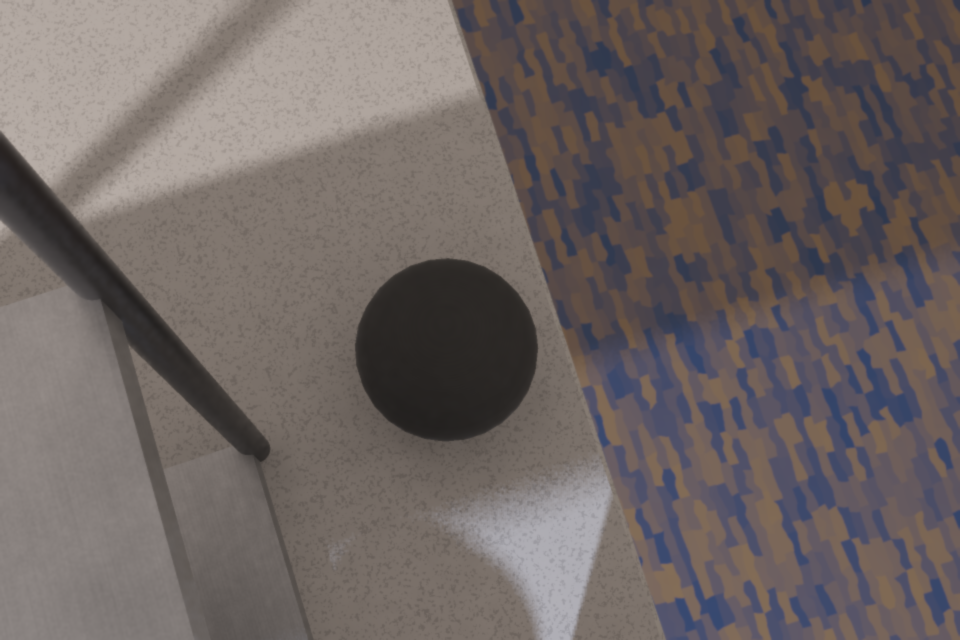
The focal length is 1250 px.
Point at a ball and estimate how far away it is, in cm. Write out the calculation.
Location: (446, 349)
Endpoints: (382, 285), (510, 414)
Span in pixels = √((510 - 382)² + (414 - 285)²) = 182 px
Physical span ≈ 6.5 cm
Distance from the camera = focal length × physical span / span in pixels = 1250 × 6.5 / 182 = 44.6 cm
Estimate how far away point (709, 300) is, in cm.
140.9
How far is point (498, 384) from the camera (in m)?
0.431
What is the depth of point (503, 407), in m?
0.439
